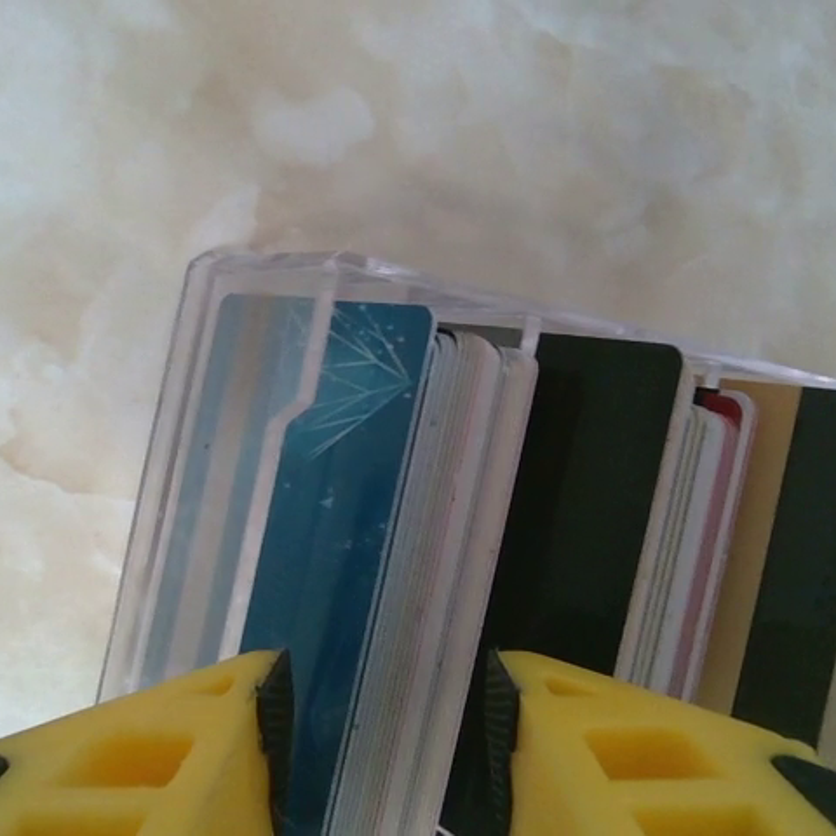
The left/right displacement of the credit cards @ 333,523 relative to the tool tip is 0.8 cm left.
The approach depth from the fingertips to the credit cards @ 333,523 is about 1.1 cm.
